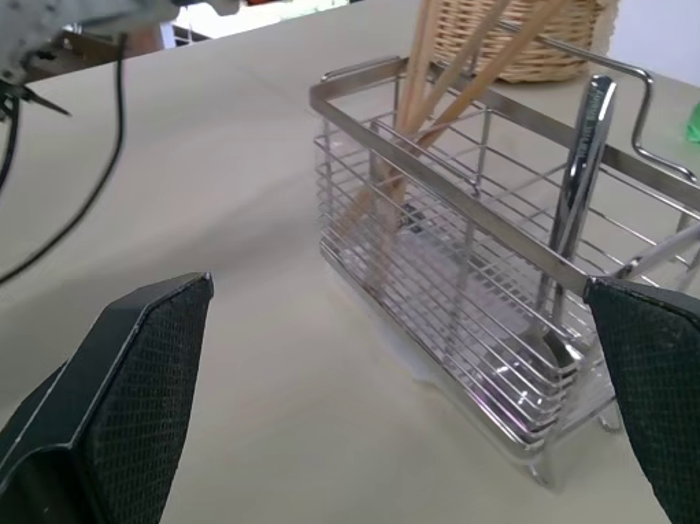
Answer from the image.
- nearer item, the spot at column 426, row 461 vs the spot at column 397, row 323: The spot at column 426, row 461.
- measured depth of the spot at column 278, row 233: 17 inches.
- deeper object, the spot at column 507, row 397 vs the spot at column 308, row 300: The spot at column 308, row 300.
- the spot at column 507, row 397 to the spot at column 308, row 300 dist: 6 inches.
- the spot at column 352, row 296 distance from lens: 15 inches.
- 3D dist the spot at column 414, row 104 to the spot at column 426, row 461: 8 inches.
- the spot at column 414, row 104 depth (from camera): 13 inches.
